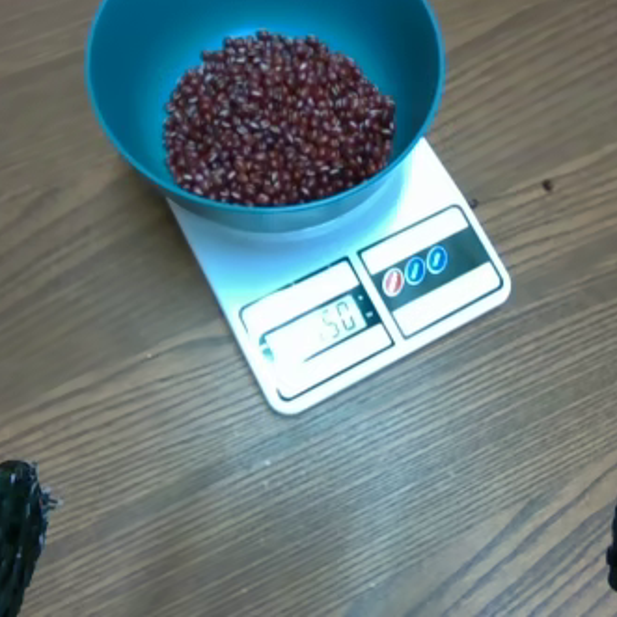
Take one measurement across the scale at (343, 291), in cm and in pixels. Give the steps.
Actual size ≈ 15.1 cm
Opposite edges: (223, 314), (460, 196)
Size in pixels = √((460 − 223)² + (314 − 196)²) = 265 px
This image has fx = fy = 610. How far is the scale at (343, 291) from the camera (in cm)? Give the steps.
Depth = focal length × actual size ÷ size in pixels = 610 × 15.1 ÷ 265 = 34.8 cm
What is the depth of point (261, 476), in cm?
31.6
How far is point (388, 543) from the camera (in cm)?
30.9
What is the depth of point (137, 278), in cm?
34.8
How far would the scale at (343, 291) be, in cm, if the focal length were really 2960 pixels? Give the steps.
Depth = focal length × actual size ÷ size in pixels = 2960 × 15.1 ÷ 265 = 168.7 cm
